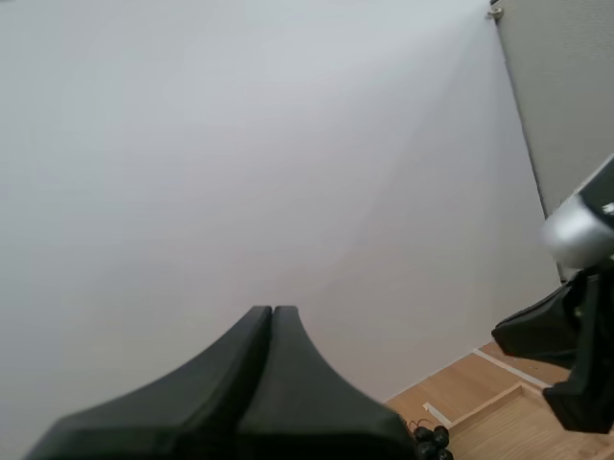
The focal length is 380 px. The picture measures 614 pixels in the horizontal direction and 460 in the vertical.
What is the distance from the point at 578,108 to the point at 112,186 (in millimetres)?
707

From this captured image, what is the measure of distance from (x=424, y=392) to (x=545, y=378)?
200mm

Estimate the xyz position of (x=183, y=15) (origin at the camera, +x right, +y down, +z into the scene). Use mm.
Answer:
(-178, -290, 515)

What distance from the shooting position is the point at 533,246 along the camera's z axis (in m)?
0.761

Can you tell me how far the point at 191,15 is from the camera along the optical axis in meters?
0.518

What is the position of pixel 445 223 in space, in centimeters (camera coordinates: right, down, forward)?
(24.9, -0.2, 69.5)

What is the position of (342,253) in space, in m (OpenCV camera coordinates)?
(0.053, 0.049, 0.641)

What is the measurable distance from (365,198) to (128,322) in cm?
41.9

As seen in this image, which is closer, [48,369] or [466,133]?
[48,369]

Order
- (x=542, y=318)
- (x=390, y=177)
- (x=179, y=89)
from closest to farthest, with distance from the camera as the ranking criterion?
(x=542, y=318) < (x=179, y=89) < (x=390, y=177)

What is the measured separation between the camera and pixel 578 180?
2.072 feet

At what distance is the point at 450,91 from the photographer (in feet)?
2.148

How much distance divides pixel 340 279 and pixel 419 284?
0.524 feet

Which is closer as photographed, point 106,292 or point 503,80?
point 106,292

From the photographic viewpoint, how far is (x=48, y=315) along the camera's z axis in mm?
519

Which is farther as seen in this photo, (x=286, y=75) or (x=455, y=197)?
(x=455, y=197)

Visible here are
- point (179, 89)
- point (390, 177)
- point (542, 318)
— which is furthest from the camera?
point (390, 177)

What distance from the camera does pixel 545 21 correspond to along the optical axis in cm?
56.9

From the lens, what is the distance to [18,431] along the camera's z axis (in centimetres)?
52.7

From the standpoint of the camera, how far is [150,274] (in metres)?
0.552

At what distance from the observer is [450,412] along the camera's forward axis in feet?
1.998

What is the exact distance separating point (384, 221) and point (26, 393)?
598 mm

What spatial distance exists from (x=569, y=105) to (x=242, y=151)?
520mm
